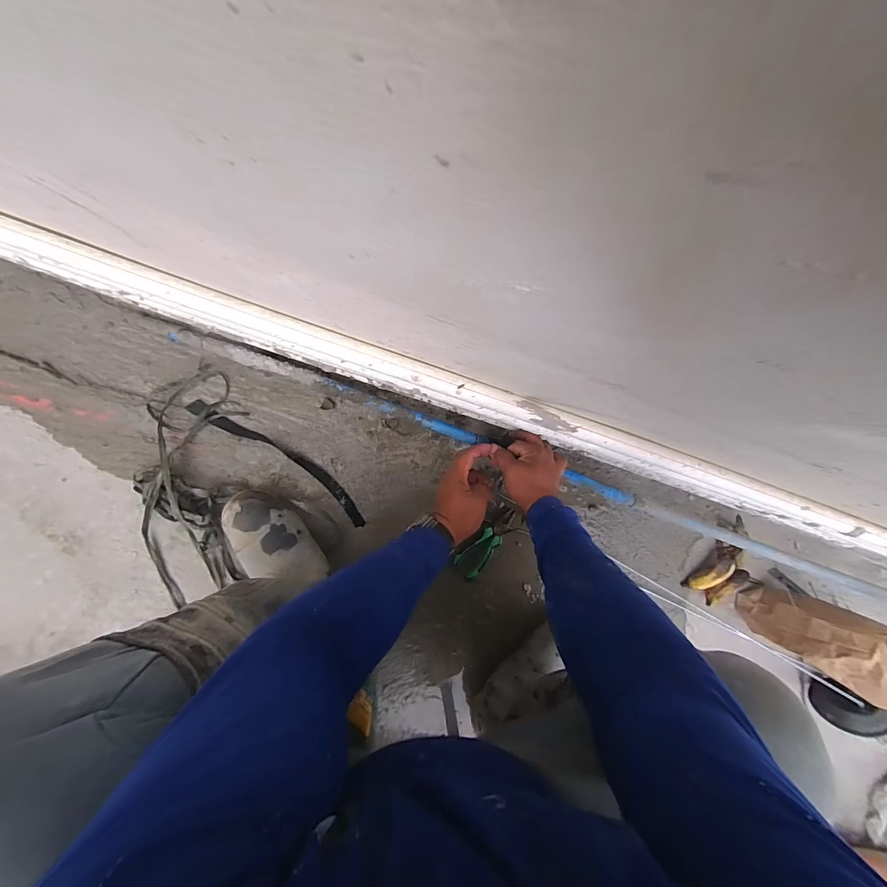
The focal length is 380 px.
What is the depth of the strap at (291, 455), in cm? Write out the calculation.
Opposite edges: (191, 402), (365, 523)
Actual size across the line of sight ≈ 36.8 cm
Size in pixels = √((365 − 191)² + (523 − 402)²) = 212 px
Distance = focal length × actual size / size in pixels = 380 × 36.8 / 212 = 66.0 cm
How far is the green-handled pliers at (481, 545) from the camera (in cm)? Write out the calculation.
Opposite edges: (513, 507), (459, 573)
Actual size across the line of sight ≈ 16.1 cm
Size in pixels = √((513 − 459)² + (573 − 507)²) = 85 px
Distance = focal length × actual size / size in pixels = 380 × 16.1 / 85 = 72.0 cm
